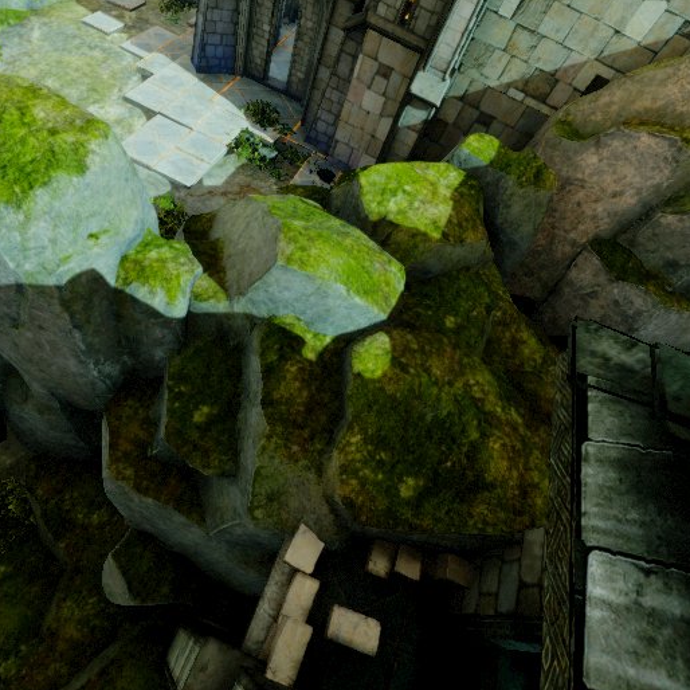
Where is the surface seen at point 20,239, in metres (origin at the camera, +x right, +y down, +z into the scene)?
(-3.57, -1.16, 4.57)

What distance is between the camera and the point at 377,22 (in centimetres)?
1033

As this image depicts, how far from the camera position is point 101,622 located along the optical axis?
8.62 meters

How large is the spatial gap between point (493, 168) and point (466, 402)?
4.98 metres

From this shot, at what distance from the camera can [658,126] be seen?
8.20 meters

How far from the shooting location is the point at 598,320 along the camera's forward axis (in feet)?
30.7

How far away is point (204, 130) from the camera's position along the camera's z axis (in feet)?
42.2

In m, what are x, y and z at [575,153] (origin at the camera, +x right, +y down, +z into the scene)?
(4.67, -3.91, 8.84)

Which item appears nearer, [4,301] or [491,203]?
[4,301]

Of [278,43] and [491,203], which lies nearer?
[491,203]

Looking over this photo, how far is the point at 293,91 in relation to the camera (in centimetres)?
1492

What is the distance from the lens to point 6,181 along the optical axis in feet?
14.4

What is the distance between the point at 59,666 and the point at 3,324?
684cm

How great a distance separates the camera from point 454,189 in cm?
814

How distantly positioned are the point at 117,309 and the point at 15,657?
740 centimetres

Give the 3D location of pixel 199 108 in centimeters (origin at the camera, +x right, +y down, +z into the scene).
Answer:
(-465, -754, 1333)

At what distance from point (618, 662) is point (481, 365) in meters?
5.34

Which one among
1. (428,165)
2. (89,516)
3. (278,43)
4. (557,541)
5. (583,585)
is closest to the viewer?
(583,585)

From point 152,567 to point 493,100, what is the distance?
12648 mm

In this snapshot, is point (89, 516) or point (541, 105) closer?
point (89, 516)

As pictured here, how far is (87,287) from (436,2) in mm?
10070

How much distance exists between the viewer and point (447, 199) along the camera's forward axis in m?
7.97

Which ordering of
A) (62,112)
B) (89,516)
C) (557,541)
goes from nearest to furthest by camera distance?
(557,541), (62,112), (89,516)
